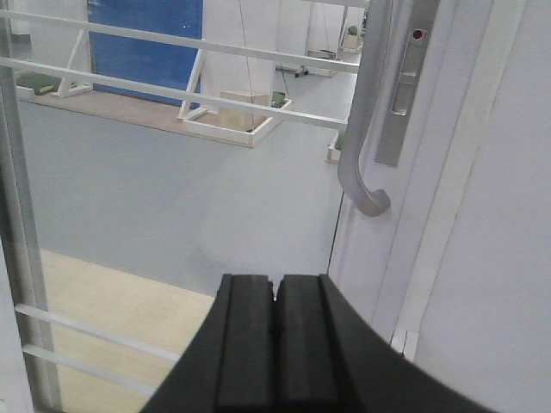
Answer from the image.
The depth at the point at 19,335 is 85.5 centimeters.
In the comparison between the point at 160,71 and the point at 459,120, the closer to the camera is the point at 459,120.
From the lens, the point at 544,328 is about 54.1 centimeters away.
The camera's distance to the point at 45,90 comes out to 62.6 centimeters.
